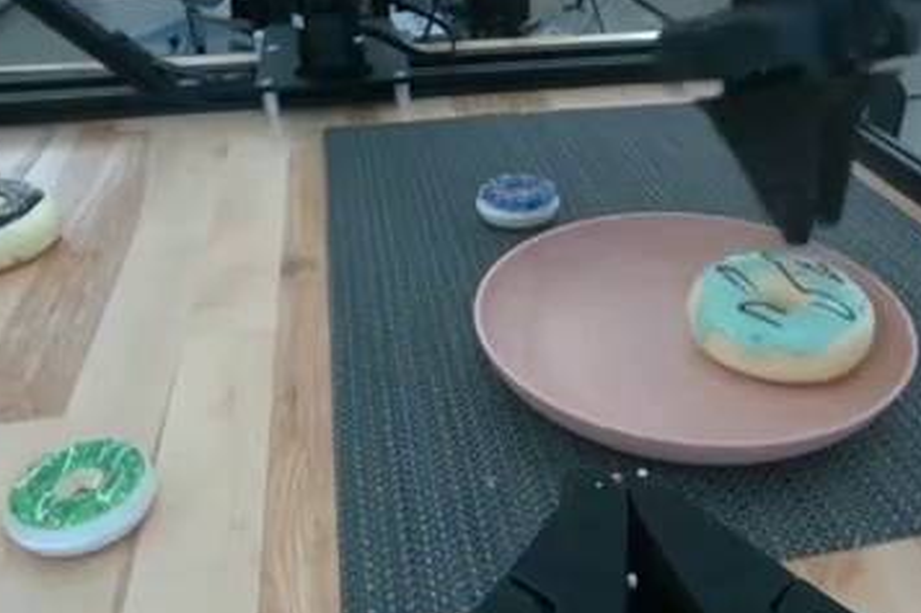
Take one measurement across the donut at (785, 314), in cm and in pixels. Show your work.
Actual span ≈ 8.0 cm
Opposite edges: (689, 316), (875, 316)
Apparent span = 875 - 689 = 186 px
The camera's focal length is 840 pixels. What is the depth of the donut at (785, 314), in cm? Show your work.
Distance from the camera = focal length × actual span / apparent span = 840 × 8.0 / 186 = 36.1 cm
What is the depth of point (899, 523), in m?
0.308
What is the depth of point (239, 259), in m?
0.476
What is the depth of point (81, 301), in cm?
43.8
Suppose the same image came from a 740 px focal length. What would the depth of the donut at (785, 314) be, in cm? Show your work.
Distance from the camera = focal length × actual span / apparent span = 740 × 8.0 / 186 = 31.8 cm
